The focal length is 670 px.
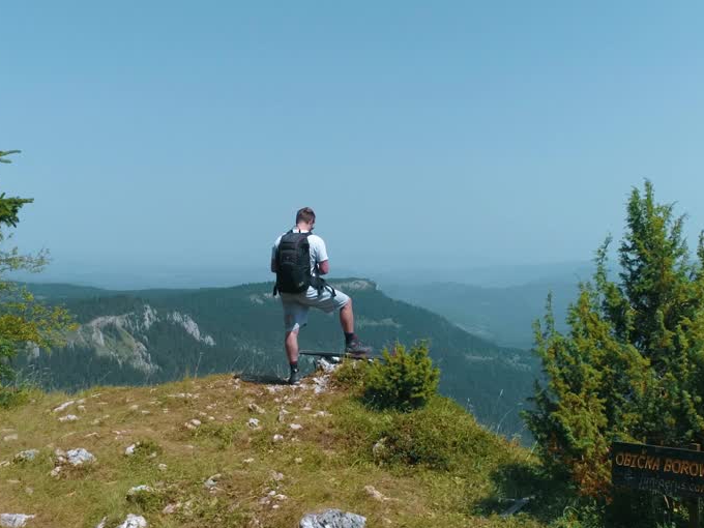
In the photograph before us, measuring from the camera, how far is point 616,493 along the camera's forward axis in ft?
20.1

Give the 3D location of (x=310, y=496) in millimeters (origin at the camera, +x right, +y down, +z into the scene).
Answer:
(-443, 2445, 7154)

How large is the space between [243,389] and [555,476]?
5670mm

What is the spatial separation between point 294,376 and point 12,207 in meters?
5.90

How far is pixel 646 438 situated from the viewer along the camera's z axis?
20.2ft

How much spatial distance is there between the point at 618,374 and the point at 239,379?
7272 mm

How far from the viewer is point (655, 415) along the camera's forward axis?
6.09 meters

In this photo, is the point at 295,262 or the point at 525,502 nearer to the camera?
the point at 525,502

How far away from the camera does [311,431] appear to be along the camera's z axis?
30.7 feet

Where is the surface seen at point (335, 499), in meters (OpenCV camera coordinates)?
(-0.17, 2.43, 7.03)

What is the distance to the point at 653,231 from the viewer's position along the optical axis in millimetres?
7308

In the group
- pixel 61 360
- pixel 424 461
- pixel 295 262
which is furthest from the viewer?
pixel 61 360

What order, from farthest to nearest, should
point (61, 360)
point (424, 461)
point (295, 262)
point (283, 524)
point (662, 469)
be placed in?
point (61, 360), point (295, 262), point (424, 461), point (283, 524), point (662, 469)

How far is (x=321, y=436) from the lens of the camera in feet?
30.2

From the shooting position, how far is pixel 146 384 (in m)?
13.3

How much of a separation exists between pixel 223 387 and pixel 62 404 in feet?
9.13

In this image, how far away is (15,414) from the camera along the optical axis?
1111 cm

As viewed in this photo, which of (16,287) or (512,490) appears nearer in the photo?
(512,490)

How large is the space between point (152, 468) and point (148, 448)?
61cm

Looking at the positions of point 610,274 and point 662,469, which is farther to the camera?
point 610,274

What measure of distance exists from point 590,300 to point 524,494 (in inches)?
86.4

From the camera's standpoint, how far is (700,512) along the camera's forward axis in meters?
5.85

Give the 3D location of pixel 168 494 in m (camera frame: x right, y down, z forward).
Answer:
(-2.01, 2.51, 7.39)
